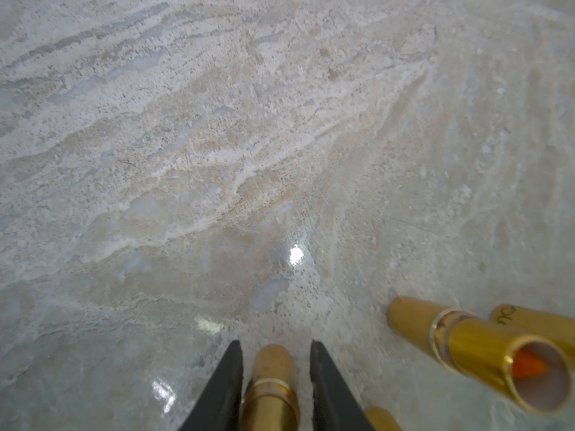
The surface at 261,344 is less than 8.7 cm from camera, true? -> no
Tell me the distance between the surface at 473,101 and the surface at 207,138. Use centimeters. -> Around 14.7 cm, point to point.
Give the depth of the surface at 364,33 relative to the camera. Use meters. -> Its depth is about 0.140 m.
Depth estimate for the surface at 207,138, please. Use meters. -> Depth: 0.126 m.
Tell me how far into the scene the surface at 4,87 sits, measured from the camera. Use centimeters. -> Approximately 12.5 cm.
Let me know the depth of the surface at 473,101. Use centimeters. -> 13.7 cm from the camera.
